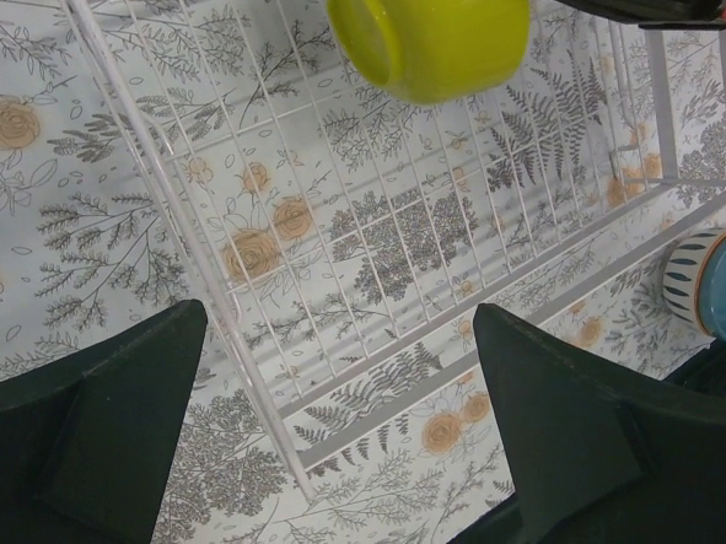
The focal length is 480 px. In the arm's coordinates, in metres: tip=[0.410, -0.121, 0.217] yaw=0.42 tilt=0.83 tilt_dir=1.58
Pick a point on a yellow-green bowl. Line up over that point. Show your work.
Yellow-green bowl: pixel (433, 28)
Spot straight below the gripper: (226, 243)
Gap right in the picture ≈ 0.058 m
Gap up in the picture ≈ 0.102 m
Picture right, in the arm's axes = (cos(yaw), sin(yaw)) = (cos(0.42), sin(0.42)) = (0.913, 0.408)
Picture up, in the arm's axes = (-sin(yaw), cos(yaw)) = (-0.408, 0.913)
Move = gap right · picture right + gap up · picture up = 0.058 · (0.913, 0.408) + 0.102 · (-0.408, 0.913) = (0.011, 0.117) m
Goal = tip + move = (0.410, -0.121) + (0.011, 0.117) = (0.421, -0.004) m
Distance to move = √(0.011² + 0.117²) = 0.118 m
Lined up already (within 0.02 m)? 0.118 ≥ 0.02, so no
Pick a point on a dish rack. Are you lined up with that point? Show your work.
Dish rack: pixel (490, 187)
Spot straight below the gripper: (226, 243)
Gap right in the picture ≈ 0.220 m
Gap up in the picture ≈ 0.040 m
Picture right, in the arm's axes = (cos(yaw), sin(yaw)) = (cos(0.42), sin(0.42)) = (0.913, 0.408)
Picture up, in the arm's axes = (-sin(yaw), cos(yaw)) = (-0.408, 0.913)
Move = gap right · picture right + gap up · picture up = 0.220 · (0.913, 0.408) + 0.040 · (-0.408, 0.913) = (0.185, 0.126) m
Goal = tip + move = (0.410, -0.121) + (0.185, 0.126) = (0.595, 0.005) m
Distance to move = √(0.185² + 0.126²) = 0.224 m
Lined up (within 0.02 m)? 0.224 ≥ 0.02, so no
